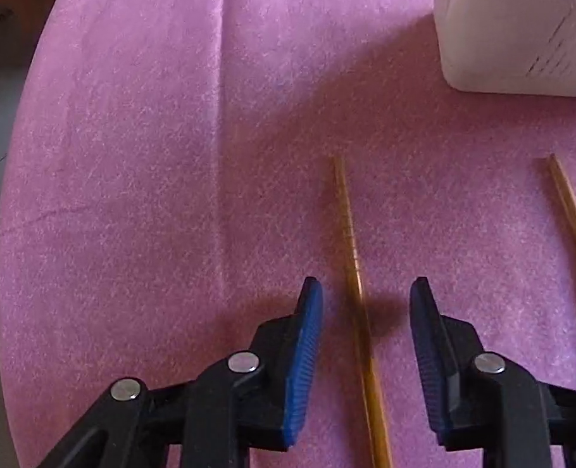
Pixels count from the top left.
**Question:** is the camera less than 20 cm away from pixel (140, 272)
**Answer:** yes

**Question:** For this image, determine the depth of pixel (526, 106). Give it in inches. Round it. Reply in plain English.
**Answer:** The distance from the camera to pixel (526, 106) is 5 in.

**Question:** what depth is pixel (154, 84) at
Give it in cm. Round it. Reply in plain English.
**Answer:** The camera sees pixel (154, 84) at a depth of 17 cm.

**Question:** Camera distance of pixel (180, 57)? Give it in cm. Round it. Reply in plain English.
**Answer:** In camera coordinates, pixel (180, 57) has a depth of 17 cm.

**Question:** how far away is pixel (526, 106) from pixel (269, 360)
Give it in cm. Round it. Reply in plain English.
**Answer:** The real-world distance between pixel (269, 360) and pixel (526, 106) is approximately 14 cm.

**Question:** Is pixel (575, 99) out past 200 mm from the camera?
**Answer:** no

